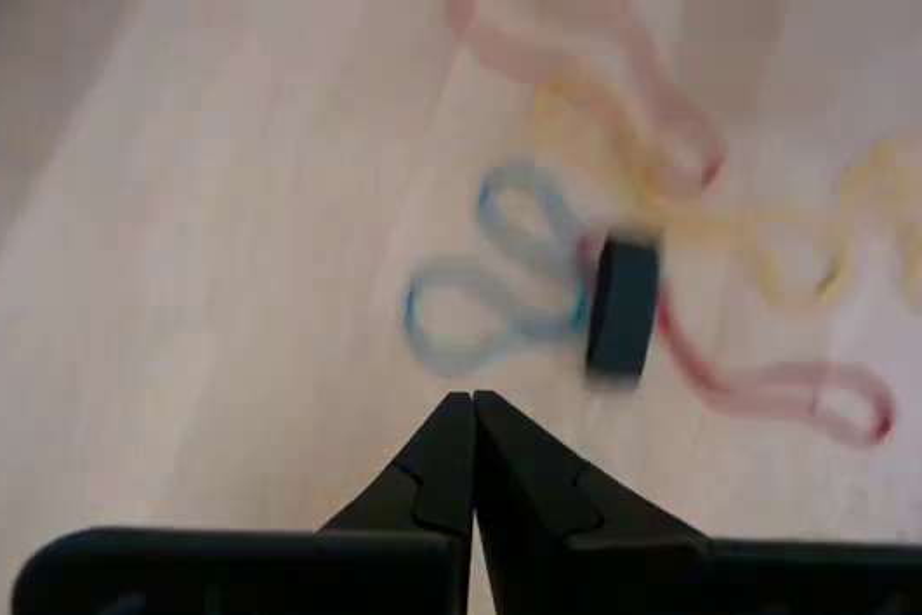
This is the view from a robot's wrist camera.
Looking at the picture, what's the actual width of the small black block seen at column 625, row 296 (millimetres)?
23 millimetres.
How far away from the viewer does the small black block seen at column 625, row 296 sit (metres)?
0.213 metres.
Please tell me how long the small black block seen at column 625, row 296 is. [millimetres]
55 millimetres.
